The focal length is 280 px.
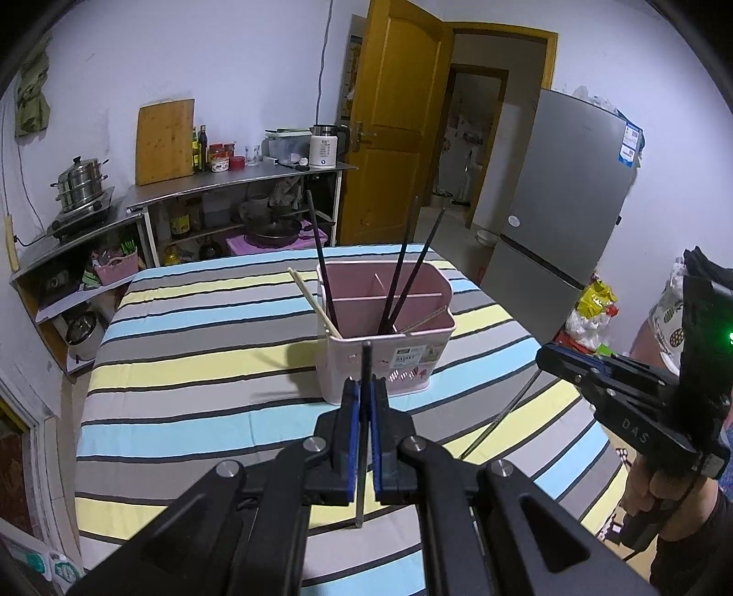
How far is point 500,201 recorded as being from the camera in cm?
263.4

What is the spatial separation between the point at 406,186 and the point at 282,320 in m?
1.836

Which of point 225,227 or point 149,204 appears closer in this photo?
point 149,204

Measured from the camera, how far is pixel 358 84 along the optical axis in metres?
1.181

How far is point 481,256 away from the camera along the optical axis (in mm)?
2484

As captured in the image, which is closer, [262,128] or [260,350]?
[260,350]

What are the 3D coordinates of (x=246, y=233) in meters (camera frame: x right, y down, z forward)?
(-0.645, -0.454, 1.431)

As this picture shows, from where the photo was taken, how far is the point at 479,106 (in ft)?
8.693

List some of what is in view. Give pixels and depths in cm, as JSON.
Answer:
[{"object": "tablecloth", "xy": [193, 330], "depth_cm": 37.3}]

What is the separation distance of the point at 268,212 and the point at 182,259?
57.0cm

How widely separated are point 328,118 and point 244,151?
62.0 cm

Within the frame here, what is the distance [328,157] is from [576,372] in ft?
4.706

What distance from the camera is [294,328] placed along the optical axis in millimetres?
416

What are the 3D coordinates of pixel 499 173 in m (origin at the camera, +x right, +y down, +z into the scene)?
(1.467, -1.515, 2.499)

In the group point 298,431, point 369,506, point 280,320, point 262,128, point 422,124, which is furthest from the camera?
point 422,124

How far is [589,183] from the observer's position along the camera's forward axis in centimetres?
76.2

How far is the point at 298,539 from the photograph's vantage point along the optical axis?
0.047 m

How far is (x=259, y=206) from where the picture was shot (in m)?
1.471
